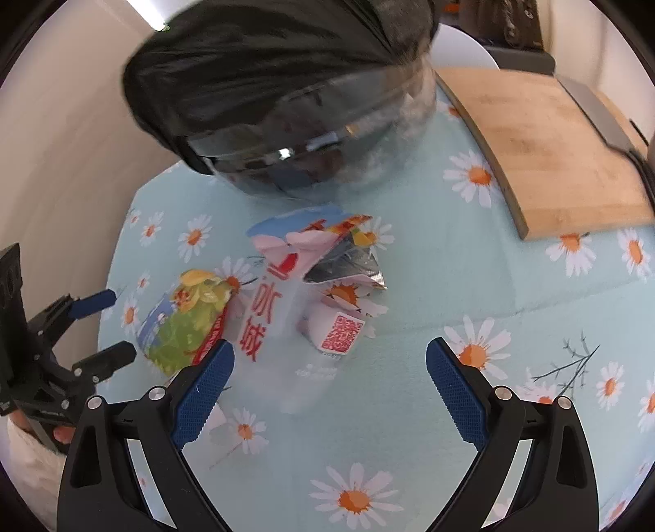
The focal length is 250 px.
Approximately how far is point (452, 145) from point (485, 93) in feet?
0.325

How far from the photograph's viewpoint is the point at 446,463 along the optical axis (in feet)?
0.385

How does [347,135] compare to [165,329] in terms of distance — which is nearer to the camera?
[347,135]

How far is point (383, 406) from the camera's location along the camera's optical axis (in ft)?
0.484

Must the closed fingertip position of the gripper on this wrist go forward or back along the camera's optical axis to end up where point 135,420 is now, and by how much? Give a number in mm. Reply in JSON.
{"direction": "back", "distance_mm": 81}

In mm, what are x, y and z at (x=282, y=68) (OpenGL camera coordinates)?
(-20, 92, -85)

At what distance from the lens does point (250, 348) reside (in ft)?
0.399

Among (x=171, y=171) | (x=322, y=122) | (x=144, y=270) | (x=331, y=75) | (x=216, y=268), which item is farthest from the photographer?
(x=171, y=171)

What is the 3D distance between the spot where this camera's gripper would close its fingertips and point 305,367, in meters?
0.058

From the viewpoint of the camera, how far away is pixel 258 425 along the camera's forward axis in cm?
16.9

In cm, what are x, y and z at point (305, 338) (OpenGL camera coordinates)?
(-1.5, -4.9, -18.2)

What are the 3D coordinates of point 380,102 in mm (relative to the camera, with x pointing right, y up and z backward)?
(33, 102, -124)

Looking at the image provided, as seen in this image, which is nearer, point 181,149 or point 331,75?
point 331,75

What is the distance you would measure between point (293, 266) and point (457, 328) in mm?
113

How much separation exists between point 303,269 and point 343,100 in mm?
94

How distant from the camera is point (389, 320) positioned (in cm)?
16.7

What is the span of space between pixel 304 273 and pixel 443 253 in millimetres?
109

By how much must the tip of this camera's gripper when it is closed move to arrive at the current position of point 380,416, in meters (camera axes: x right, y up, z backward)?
(0.035, -0.059, -0.016)

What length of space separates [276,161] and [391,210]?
0.098 metres

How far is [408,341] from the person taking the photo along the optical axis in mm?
158

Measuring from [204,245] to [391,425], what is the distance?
25.1 centimetres

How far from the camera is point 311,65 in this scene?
8.7 centimetres

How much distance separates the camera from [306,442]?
153 mm

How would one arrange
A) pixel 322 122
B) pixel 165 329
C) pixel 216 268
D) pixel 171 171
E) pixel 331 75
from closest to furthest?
pixel 331 75, pixel 322 122, pixel 165 329, pixel 216 268, pixel 171 171

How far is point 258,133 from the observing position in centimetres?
12.2

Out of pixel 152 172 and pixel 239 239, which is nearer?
pixel 239 239

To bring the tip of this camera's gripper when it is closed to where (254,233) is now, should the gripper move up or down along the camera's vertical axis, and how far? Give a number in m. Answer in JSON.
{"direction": "up", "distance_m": 0.064}
